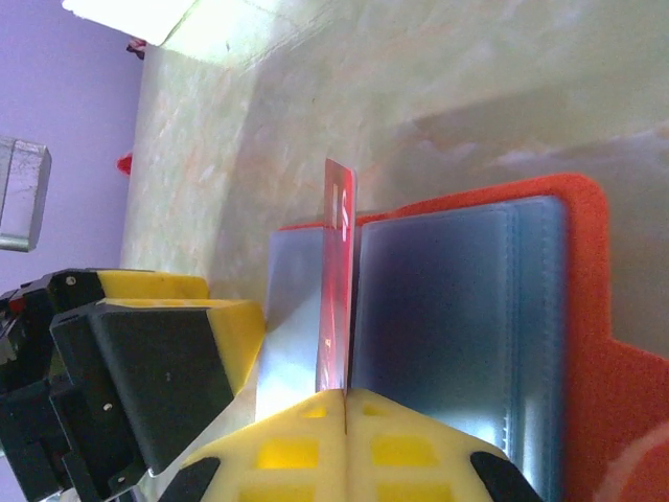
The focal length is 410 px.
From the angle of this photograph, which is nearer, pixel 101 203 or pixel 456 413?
pixel 456 413

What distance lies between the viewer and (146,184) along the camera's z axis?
1.446 ft

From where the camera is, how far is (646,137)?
8.1 cm

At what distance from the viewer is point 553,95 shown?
0.316 ft

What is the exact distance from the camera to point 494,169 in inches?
4.22

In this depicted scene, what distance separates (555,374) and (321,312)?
3.39 inches

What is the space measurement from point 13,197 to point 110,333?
0.229 ft

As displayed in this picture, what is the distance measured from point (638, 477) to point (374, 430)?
0.050 m

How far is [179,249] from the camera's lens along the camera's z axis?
323mm

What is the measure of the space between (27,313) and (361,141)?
160 mm

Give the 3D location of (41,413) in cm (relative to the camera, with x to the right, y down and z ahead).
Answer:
(-9.9, 5.4, 13.5)

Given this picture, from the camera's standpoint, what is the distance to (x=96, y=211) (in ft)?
1.923

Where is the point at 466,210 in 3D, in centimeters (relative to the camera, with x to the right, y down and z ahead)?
(3.3, -1.0, 10.2)

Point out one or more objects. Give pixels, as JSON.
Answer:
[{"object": "red credit card", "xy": [337, 283]}]

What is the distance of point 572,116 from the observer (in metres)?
0.093

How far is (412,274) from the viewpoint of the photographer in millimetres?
114

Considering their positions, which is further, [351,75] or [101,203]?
[101,203]

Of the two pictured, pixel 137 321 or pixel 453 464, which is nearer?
pixel 453 464
